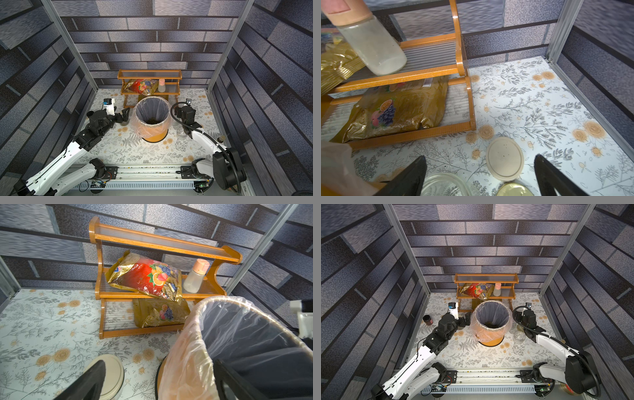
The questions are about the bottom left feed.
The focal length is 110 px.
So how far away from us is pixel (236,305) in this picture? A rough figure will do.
About 10 in.

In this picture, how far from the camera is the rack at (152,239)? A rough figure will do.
About 13 in.

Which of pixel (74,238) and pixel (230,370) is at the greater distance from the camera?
Pixel (74,238).

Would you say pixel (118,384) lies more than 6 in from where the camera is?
Yep.

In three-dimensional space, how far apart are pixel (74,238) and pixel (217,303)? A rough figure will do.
About 21 in.

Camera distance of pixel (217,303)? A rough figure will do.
About 10 in.

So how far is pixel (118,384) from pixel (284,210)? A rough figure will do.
About 39 in.

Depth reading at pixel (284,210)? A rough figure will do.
About 21 in.

